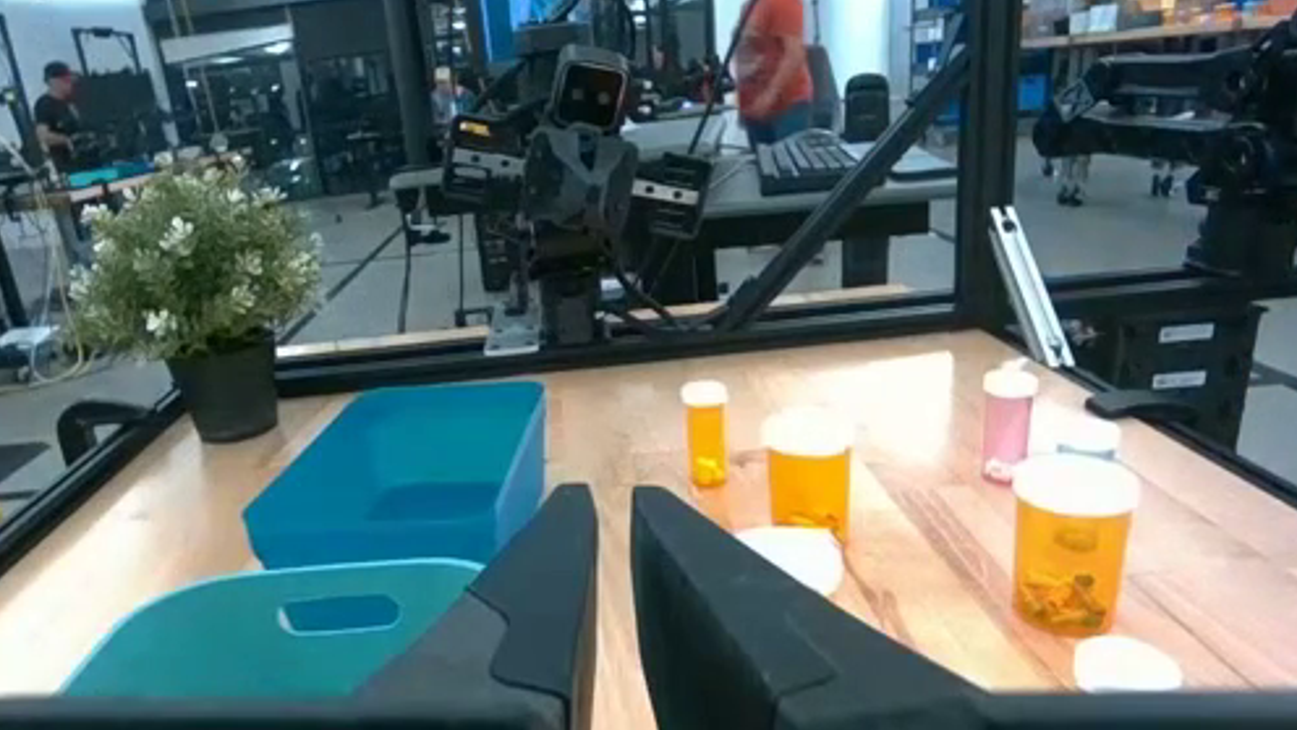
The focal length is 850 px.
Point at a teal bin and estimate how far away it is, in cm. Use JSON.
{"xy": [207, 644], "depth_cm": 32.2}
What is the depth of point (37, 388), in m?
3.842
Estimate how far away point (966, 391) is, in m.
0.618
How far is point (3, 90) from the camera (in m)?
4.014
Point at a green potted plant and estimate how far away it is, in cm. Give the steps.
Location: (202, 278)
Edges: (148, 358), (278, 194)
Span in the image = sqrt((278 - 148)^2 + (358 - 194)^2) = 209 px
Real span ≈ 15.7 cm
Depth = focal length * real span / span in the image = 850 * 15.7 / 209 = 63.9 cm
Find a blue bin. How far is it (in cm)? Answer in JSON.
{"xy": [411, 485], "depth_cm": 56.7}
